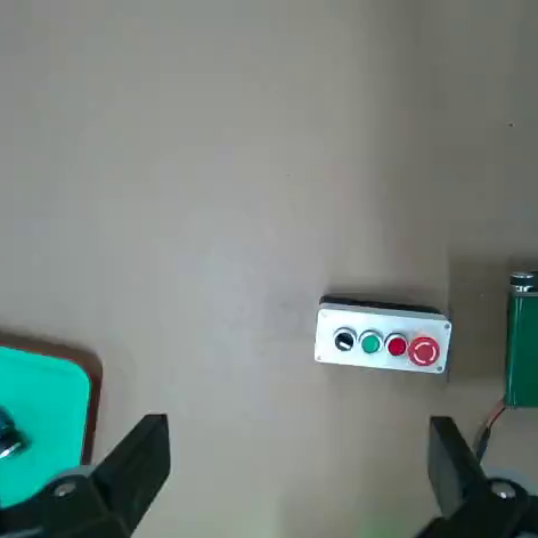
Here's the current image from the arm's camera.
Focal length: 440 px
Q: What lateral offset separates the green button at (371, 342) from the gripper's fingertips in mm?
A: 58 mm to the right
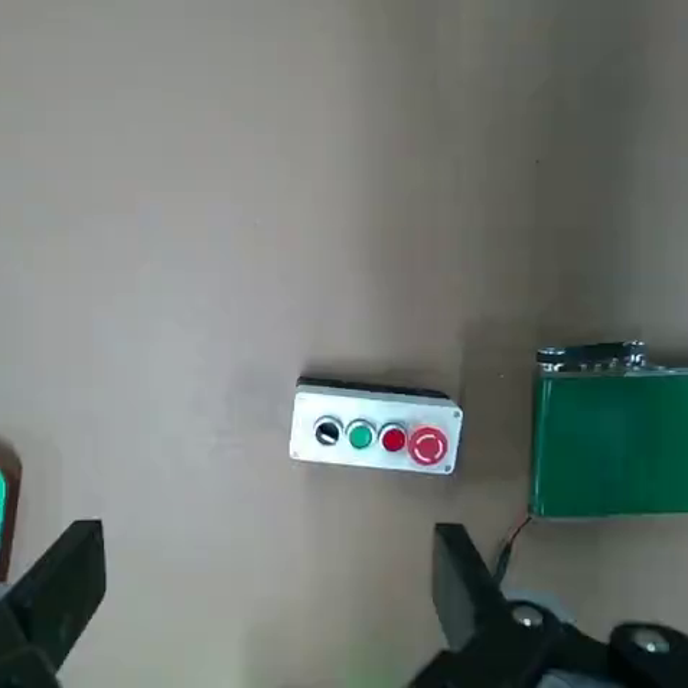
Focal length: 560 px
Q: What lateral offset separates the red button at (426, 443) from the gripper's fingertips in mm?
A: 123 mm to the right
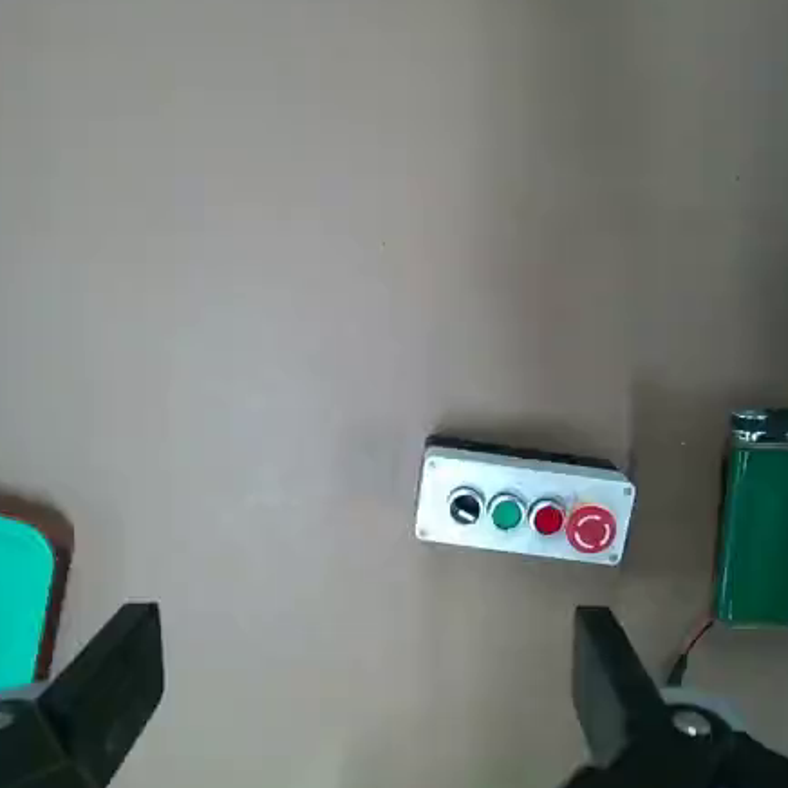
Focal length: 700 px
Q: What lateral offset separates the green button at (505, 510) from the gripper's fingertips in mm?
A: 77 mm to the right
